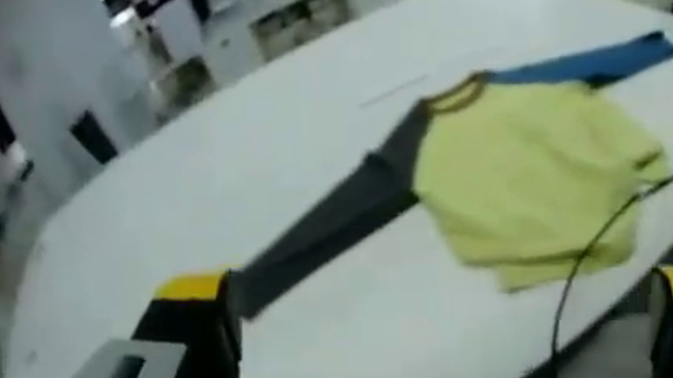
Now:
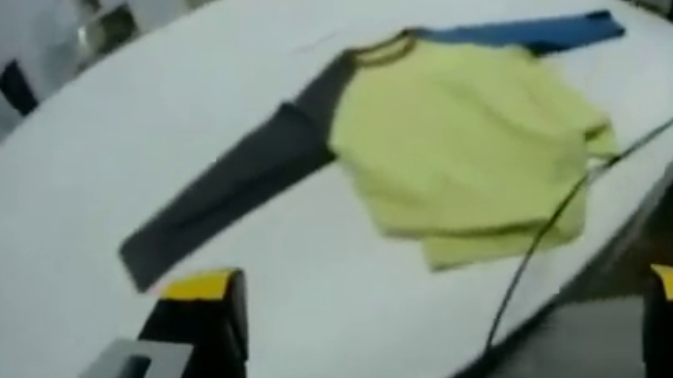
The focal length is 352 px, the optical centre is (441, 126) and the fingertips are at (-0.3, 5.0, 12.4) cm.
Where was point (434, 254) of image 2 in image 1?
[506, 280]
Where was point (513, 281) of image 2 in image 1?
[562, 299]
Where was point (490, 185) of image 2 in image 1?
[553, 216]
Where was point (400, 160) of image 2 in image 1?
[475, 201]
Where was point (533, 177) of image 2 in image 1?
[590, 207]
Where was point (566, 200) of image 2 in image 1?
[608, 224]
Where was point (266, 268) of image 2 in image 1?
[356, 301]
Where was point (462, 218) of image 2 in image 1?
[530, 247]
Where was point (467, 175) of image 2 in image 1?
[533, 210]
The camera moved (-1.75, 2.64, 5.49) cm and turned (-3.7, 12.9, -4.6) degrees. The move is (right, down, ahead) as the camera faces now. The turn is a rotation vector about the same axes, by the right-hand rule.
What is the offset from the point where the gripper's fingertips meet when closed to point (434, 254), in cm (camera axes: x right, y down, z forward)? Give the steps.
Match in image 1: (506, 280)
Lens distortion: too large to triangulate
Depth by eye ≈ 30.3 cm
Right of the camera ≈ -0.7 cm
Down from the camera ≈ 11.6 cm
Offset = (right, down, depth) - fingertips = (-0.7, 11.6, 30.3) - (-0.3, 5.0, 12.4) = (-0.4, 6.6, 17.9) cm
Between the fingers? no
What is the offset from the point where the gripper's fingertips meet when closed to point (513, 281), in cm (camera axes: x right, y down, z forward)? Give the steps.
Match in image 1: (562, 299)
Lens distortion: too large to triangulate
Depth by eye ≈ 27.5 cm
Right of the camera ≈ 6.2 cm
Down from the camera ≈ 13.2 cm
Offset = (right, down, depth) - fingertips = (6.2, 13.2, 27.5) - (-0.3, 5.0, 12.4) = (6.5, 8.2, 15.1) cm
Between the fingers? no
